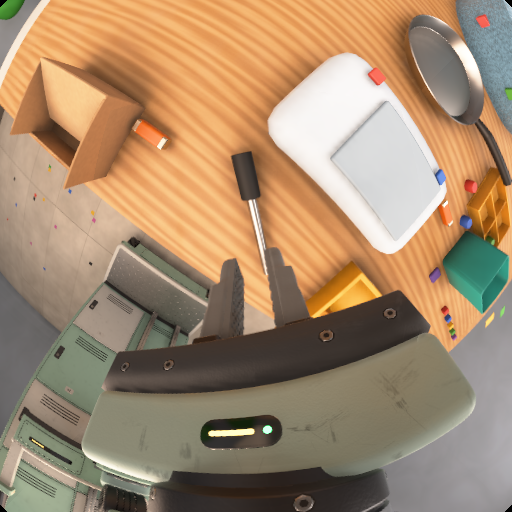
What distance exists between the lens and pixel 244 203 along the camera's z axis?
242 millimetres

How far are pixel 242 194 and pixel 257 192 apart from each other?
16 millimetres

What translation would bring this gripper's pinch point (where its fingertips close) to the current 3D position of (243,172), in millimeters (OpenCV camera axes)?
(-11, -91, 52)

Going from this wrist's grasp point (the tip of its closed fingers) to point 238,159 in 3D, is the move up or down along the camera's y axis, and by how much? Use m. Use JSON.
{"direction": "up", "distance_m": 0.102}

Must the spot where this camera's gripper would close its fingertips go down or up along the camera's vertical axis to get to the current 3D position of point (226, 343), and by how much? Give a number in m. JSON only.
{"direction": "down", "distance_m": 0.021}

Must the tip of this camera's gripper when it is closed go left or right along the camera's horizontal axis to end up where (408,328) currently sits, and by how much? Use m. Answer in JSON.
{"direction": "right", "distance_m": 0.044}

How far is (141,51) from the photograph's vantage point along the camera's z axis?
0.475 feet

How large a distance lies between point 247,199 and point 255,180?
0.071 ft

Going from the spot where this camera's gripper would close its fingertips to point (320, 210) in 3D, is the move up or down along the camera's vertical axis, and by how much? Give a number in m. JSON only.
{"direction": "up", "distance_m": 0.062}

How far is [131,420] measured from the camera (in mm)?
41

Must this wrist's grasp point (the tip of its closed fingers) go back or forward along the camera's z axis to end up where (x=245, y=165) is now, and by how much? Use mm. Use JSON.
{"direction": "forward", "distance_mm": 49}

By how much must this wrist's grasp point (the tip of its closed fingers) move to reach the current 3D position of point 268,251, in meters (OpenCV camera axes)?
(0.010, -0.010, -0.010)

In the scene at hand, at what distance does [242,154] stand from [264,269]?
0.14 m

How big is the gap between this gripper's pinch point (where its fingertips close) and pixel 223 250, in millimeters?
122

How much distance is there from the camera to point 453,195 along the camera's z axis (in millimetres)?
237

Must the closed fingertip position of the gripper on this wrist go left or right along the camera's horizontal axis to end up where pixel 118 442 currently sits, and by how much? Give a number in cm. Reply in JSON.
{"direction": "left", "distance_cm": 3.6}

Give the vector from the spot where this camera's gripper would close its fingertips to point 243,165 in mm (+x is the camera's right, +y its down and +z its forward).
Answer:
(-11, -97, 49)

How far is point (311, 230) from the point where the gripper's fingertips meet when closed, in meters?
0.13

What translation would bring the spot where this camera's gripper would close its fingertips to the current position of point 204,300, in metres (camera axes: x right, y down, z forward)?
(-0.249, 0.210, 0.858)

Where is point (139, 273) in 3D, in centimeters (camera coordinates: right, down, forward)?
(-55.4, 8.3, 91.9)
